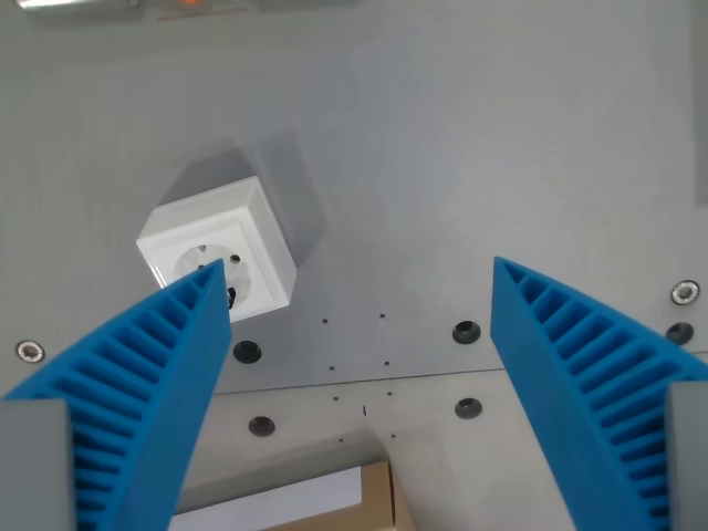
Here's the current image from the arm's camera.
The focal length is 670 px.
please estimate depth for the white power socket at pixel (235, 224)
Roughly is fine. 34 cm
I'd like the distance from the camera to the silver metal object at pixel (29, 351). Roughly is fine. 42 cm
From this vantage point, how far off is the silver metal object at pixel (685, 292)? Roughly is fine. 42 cm
